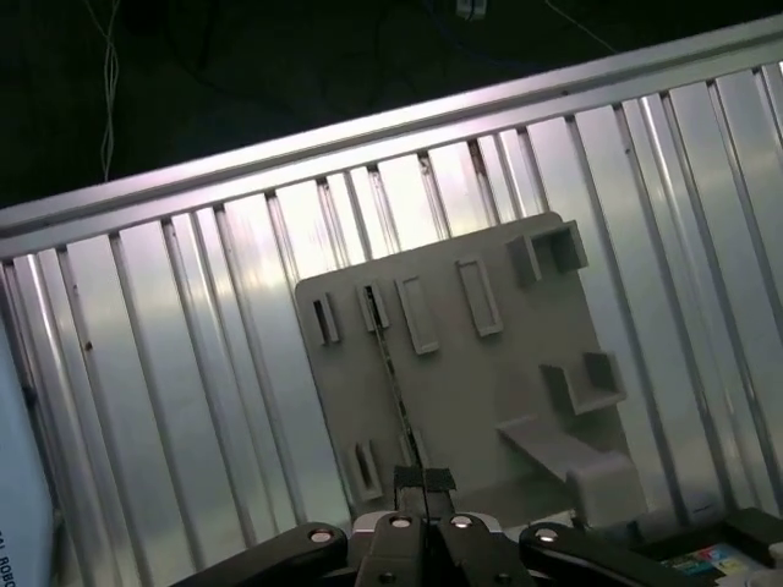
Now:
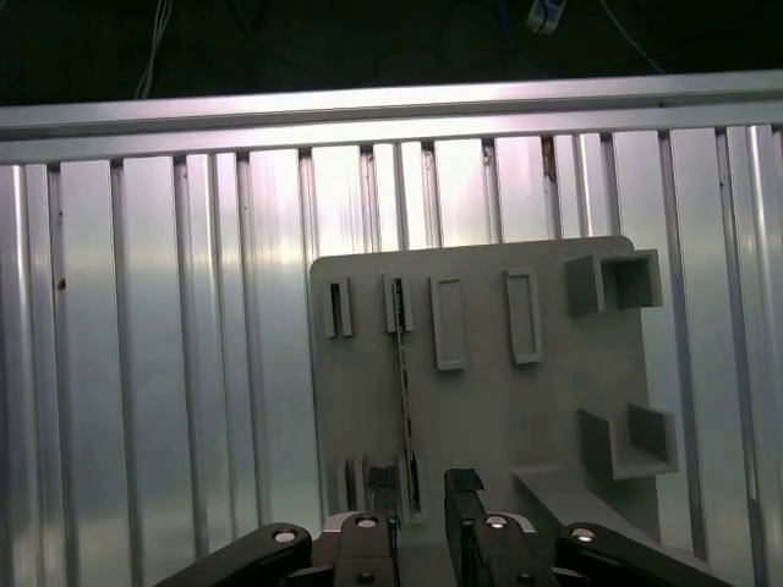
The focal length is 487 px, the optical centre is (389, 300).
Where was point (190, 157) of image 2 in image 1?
[174, 218]
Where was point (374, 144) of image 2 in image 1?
[327, 176]
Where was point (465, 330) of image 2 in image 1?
[433, 317]
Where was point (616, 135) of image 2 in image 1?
[529, 127]
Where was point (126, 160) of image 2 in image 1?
[121, 231]
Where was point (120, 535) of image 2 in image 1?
[180, 545]
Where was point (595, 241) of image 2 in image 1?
[527, 221]
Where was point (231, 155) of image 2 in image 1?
[209, 209]
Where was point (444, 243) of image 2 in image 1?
[403, 247]
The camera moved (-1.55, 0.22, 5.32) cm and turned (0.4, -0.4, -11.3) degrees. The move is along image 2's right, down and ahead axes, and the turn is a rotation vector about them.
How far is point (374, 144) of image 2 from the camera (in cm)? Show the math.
In image 1: (327, 176)
Lens distortion: small
With the camera's turn undone = (327, 176) rotated by (-0.4, 0.4, 11.3) degrees = (356, 170)
Shift in y = 170 - 144 = 26 px
Pixels from centre = 170 - 300 = -130 px
Depth = (focal length * move down - pixels from centre * move ahead) / shift = (487 * 0.22 - (-130) * 5.32) / 26 = (107.14 - (-691.6)) / 26 = 798.74 / 26 = 30.7 cm
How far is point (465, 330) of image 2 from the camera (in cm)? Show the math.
In image 1: (433, 317)
Lens distortion: small
With the camera's turn undone = (433, 317) rotated by (-0.4, 0.4, 11.3) degrees = (432, 329)
Shift in x = 432 - 465 = -33 px
Pixels from centre = 432 - 389 = 43 px
Depth = (focal length * move right - pixels from centre * move ahead) / shift = (487 * (-1.55) - 43 * 5.32) / (-33) = (-754.85 - 228.76) / (-33) = -983.61 / (-33) = 29.8 cm
